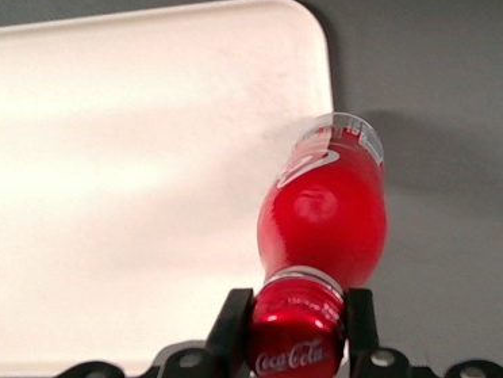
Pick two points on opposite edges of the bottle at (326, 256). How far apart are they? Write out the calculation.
Physical span: about 4.4 cm
Edge pixels: (256, 233), (372, 272)
Span in the image = sqrt((372 - 256)^2 + (272 - 233)^2) = 122 px
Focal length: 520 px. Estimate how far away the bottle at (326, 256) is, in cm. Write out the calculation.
Distance = focal length * physical span / span in the image = 520 * 4.4 / 122 = 18.8 cm
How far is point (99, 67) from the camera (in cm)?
35.3
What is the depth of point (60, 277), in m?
0.394
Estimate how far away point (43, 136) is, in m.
0.369
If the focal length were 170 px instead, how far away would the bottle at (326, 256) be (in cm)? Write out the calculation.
Distance = focal length * physical span / span in the image = 170 * 4.4 / 122 = 6.1 cm
